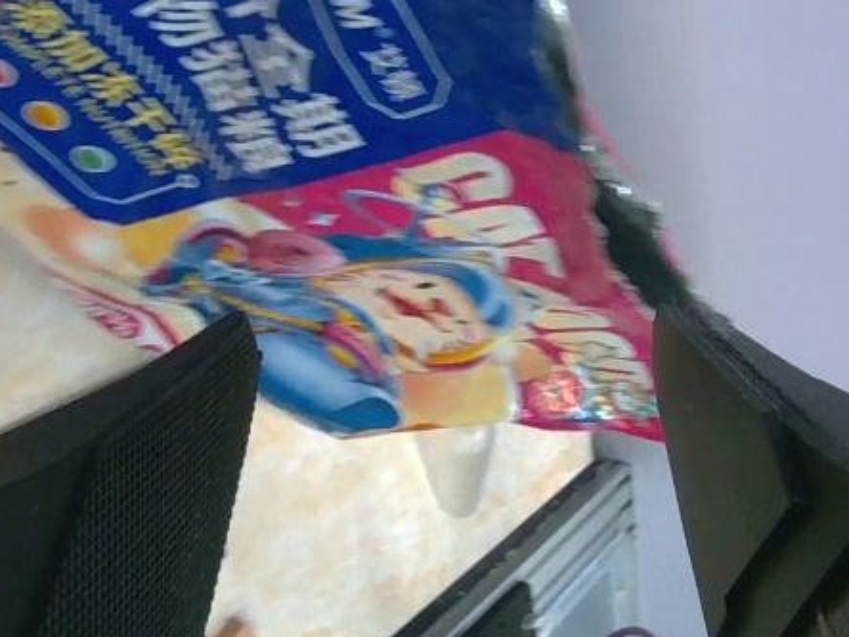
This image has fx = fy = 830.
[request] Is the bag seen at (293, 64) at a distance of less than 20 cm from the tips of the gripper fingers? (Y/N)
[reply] Y
